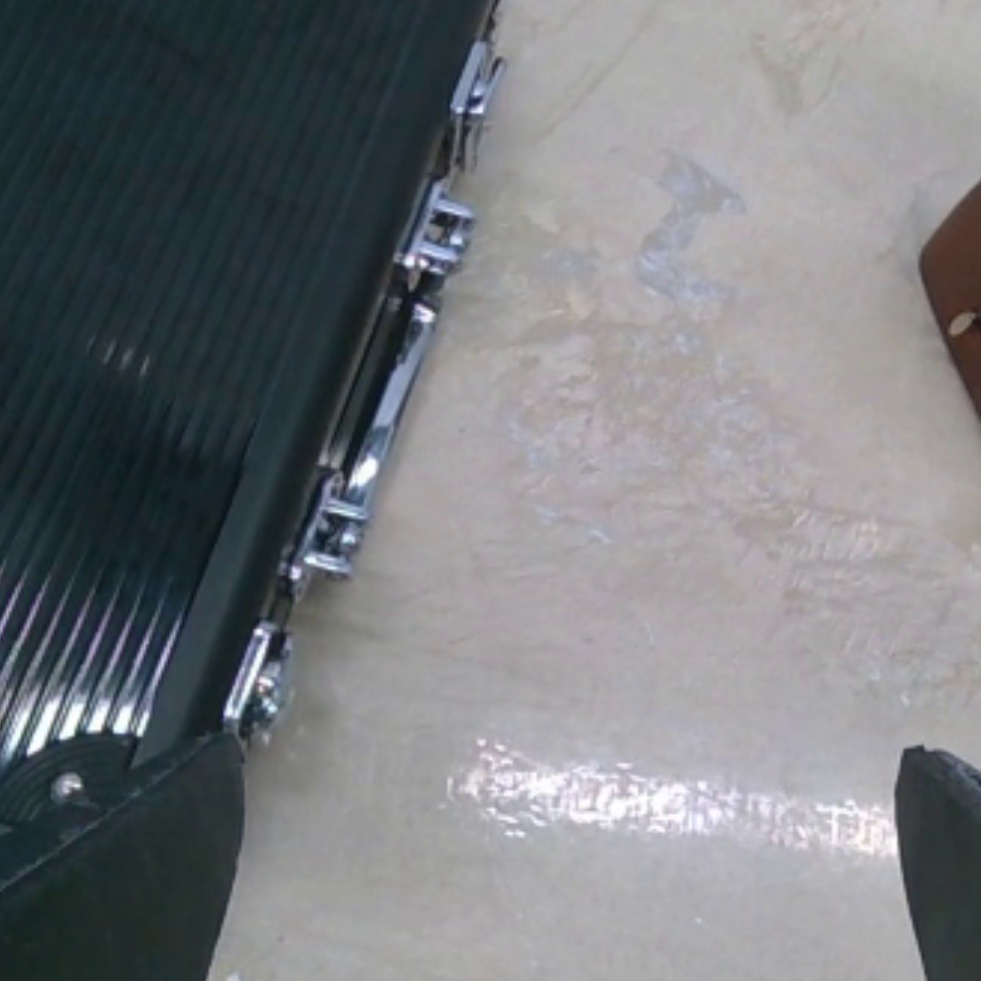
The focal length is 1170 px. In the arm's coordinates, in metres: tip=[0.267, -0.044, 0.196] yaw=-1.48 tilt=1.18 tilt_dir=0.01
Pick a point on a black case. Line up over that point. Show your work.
Black case: pixel (61, 225)
Where the gripper would land: (461, 879)
Error right in the image ≈ -0.110 m
Error up in the image ≈ 0.148 m
Image right, in the arm's axes = (cos(yaw), sin(yaw)) = (cos(-1.48), sin(-1.48)) = (0.091, -0.996)
Image up, in the arm's axes = (-sin(yaw), cos(yaw)) = (0.996, 0.091)
Move = error right × image right + error up × image up = -0.110 × (0.091, -0.996) + 0.148 × (0.996, 0.091) = (0.137, 0.123) m
Target = tip + move = (0.267, -0.044) + (0.137, 0.123) = (0.404, 0.079) m
Length of the move = √(0.137² + 0.123²) = 0.184 m
Lined up already (within 0.02 m)? 0.184 ≥ 0.02, so no
